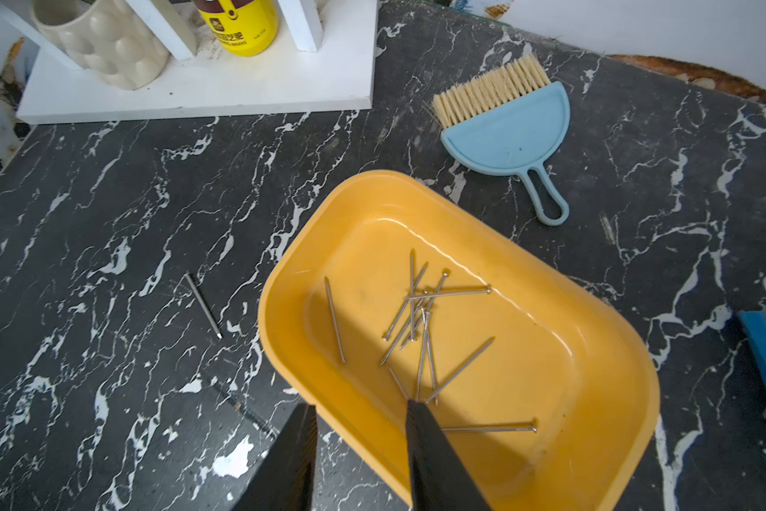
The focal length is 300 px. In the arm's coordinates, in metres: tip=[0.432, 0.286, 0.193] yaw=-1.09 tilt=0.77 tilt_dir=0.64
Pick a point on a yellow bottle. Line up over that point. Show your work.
Yellow bottle: at (233, 2)
Where the gripper would land: (392, 371)
Error right in the image ~ -0.143 m
Error up in the image ~ 0.314 m
Image right, in the arm's axes = (cos(yaw), sin(yaw)) = (cos(-1.09), sin(-1.09)) = (0.462, -0.887)
Image up, in the arm's axes = (-sin(yaw), cos(yaw)) = (0.887, 0.462)
Move = error right * image right + error up * image up = -0.143 * (0.462, -0.887) + 0.314 * (0.887, 0.462) = (0.212, 0.272) m
Target = tip + move = (0.432, 0.286) + (0.212, 0.272) = (0.644, 0.558) m
Distance to move = sqrt(0.212**2 + 0.272**2) = 0.345 m
Already lined up (within 0.02 m)? 0.345 >= 0.02, so no
